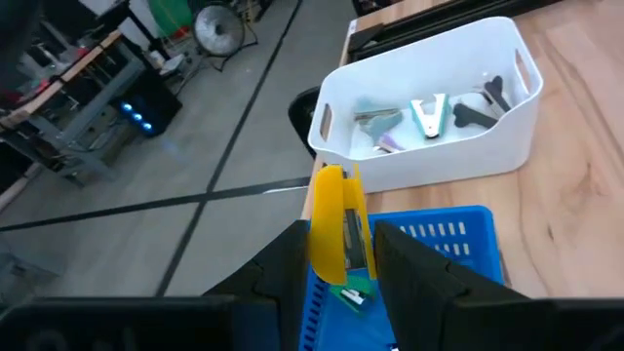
Estimate the distance that separates the white bin at [487, 146] and the yellow stapler at [334, 226]. Roughly is fine.
As the crow flies, the white bin to the yellow stapler is 21cm.
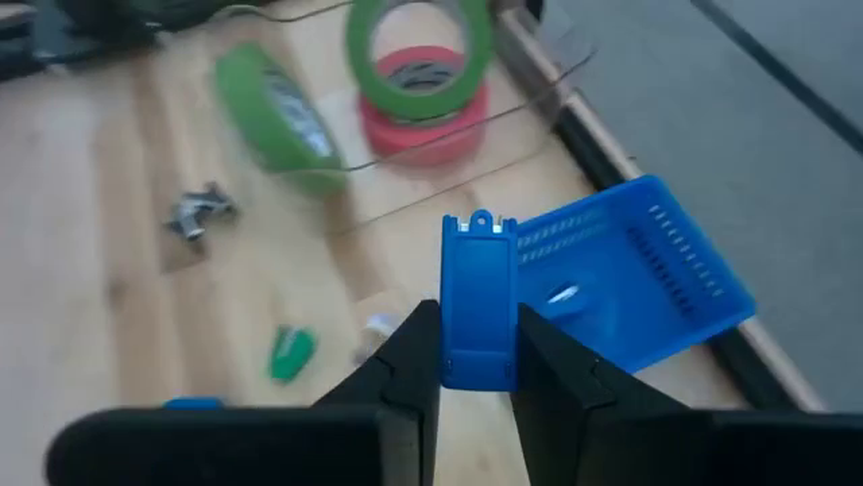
Estimate the distance that separates the blue perforated plastic basket at [647, 272] and the small blue plastic stapler at [479, 304]. Roughly is fine.
As the crow flies, the blue perforated plastic basket to the small blue plastic stapler is 28cm.
